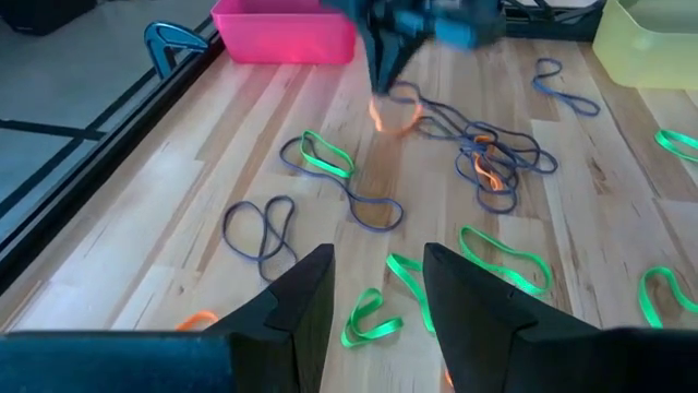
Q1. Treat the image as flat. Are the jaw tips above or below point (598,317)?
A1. Above

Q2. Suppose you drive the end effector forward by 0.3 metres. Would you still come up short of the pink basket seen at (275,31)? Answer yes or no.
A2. Yes

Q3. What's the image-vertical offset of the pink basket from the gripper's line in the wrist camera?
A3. 0.103 metres up

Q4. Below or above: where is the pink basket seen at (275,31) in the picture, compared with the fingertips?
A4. Above

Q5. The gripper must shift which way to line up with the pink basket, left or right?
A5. Left

